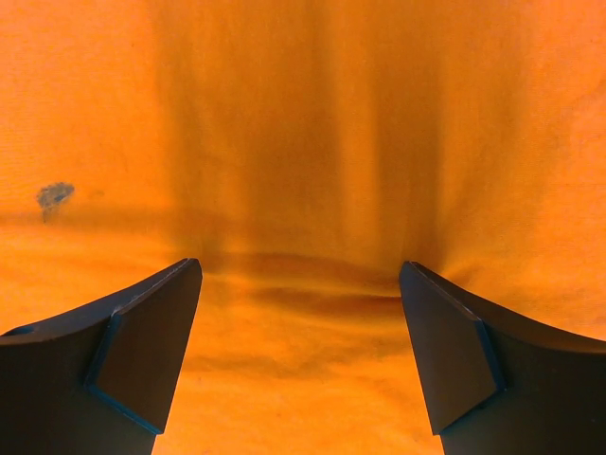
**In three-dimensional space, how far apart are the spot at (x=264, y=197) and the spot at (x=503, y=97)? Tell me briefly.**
Approximately 9.3 centimeters.

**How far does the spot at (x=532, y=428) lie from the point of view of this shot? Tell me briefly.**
Its depth is about 6.7 centimeters.

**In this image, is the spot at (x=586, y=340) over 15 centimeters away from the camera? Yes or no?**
no

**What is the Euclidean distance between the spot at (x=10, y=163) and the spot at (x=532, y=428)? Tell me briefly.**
Roughly 20.3 centimeters in a straight line.

